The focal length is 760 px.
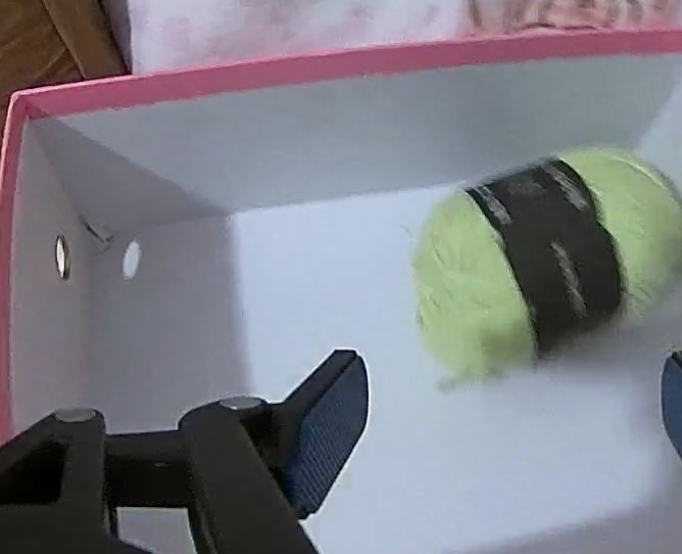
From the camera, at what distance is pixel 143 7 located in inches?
11.29

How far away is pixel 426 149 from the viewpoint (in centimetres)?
32.3

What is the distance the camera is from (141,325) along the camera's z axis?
1.106 ft

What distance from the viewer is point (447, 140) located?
1.043 feet

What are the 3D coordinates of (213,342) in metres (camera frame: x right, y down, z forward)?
(-0.057, 0.029, 0.333)

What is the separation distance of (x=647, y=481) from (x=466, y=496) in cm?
7.6

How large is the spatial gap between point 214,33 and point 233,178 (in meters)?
0.065

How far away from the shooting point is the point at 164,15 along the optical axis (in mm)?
289

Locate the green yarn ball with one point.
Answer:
(549,263)

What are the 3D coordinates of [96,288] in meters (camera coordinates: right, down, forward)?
(-0.115, 0.007, 0.343)

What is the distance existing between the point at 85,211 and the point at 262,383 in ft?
0.360

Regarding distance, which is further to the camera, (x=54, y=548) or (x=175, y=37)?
(x=175, y=37)

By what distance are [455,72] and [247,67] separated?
78mm

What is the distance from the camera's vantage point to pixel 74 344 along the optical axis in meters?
0.300

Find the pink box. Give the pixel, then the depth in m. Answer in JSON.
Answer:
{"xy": [335, 65], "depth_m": 0.267}

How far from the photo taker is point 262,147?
311 mm

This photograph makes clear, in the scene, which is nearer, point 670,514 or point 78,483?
point 78,483

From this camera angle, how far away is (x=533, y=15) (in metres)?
0.298
